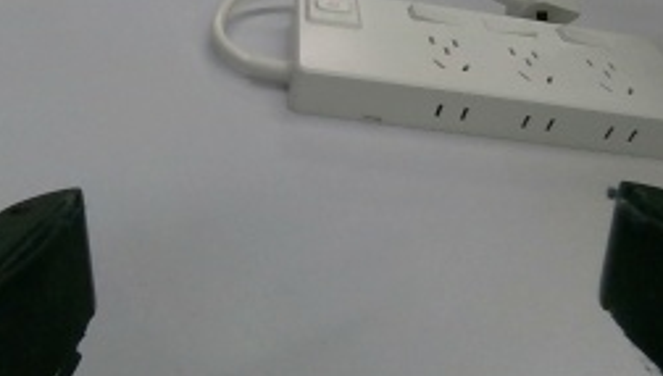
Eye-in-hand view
Depth reading at the strip located at <503, 69>? About 292 millimetres
What's the range from the camera to the surface at <219, 266>? About 200 millimetres
Along the viewing direction, how far away is the surface at <90, 35>? About 286 millimetres
Tell me the distance from the viewpoint to the surface at <96, 93>. About 254 millimetres
Guess how far the surface at <109, 277> is from the lens. About 187 millimetres
which is deeper the surface at <374, 198> or the surface at <48, 19> The surface at <48, 19>
i need the depth for the surface at <488, 203> About 253 millimetres
